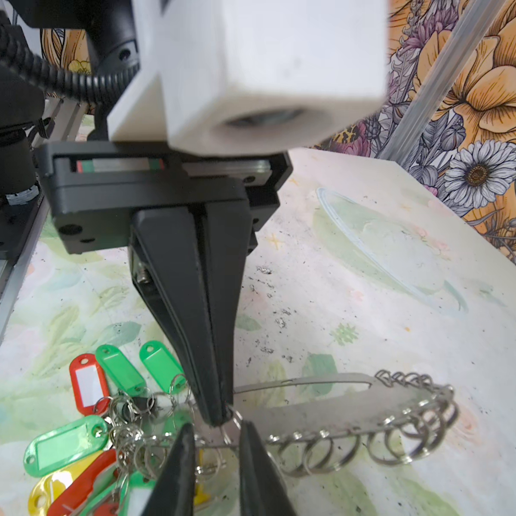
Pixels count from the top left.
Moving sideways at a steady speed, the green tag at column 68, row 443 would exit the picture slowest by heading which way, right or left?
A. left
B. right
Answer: B
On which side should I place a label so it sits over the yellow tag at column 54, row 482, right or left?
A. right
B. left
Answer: B
